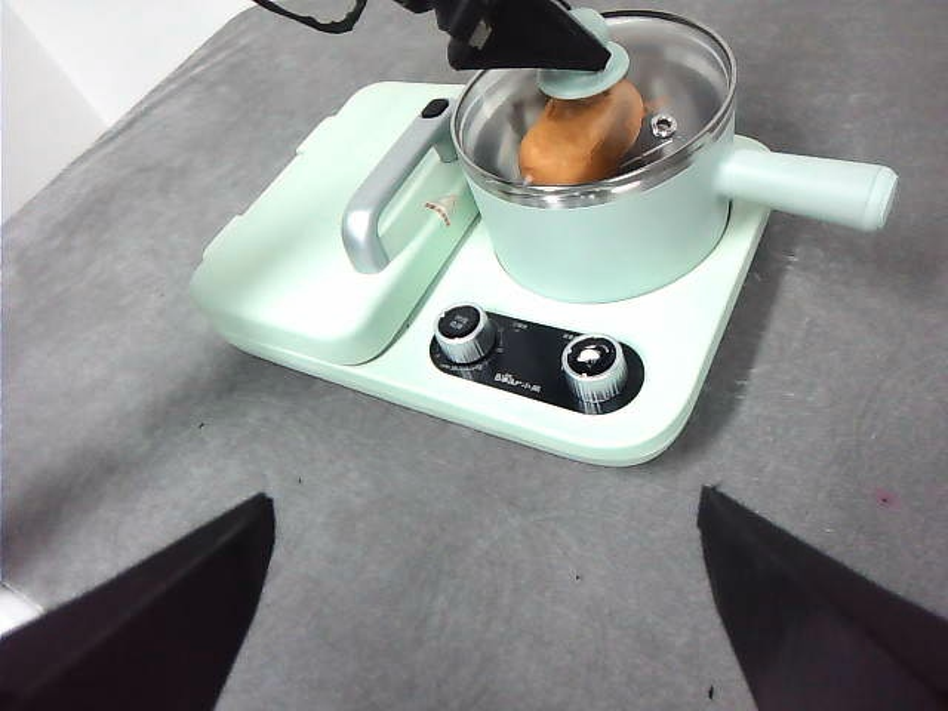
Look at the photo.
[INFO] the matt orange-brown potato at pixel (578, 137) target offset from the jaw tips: 5.1 centimeters right, 5.0 centimeters up, 28.7 centimeters forward.
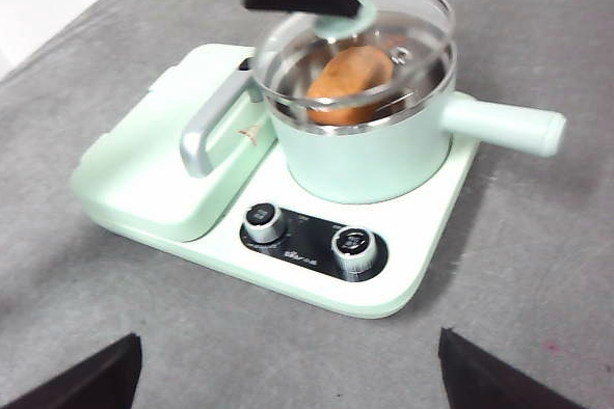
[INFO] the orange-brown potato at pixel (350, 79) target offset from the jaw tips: 4.8 centimeters right, 5.3 centimeters up, 29.0 centimeters forward.
